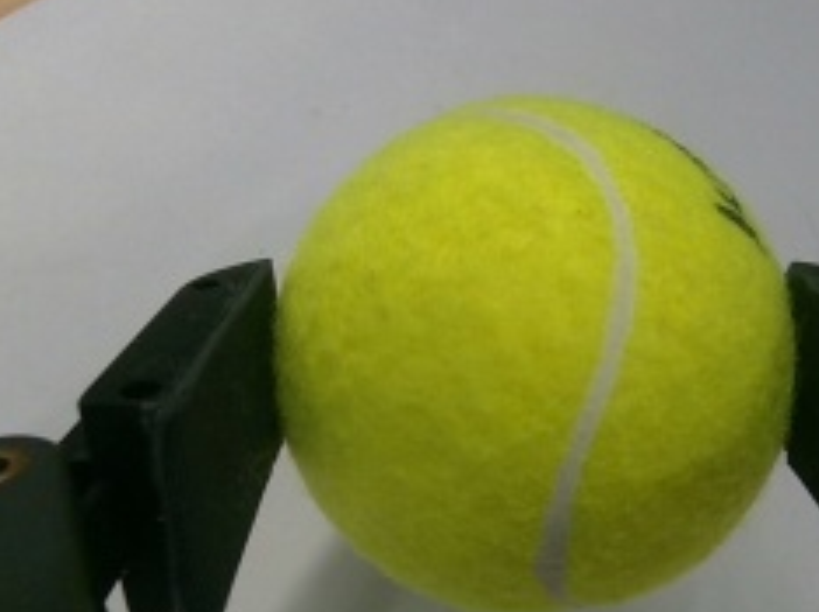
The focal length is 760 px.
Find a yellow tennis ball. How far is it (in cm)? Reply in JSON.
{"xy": [533, 347], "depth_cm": 6.6}
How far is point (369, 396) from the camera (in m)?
0.07
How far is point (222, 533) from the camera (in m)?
0.08
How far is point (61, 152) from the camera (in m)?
0.19
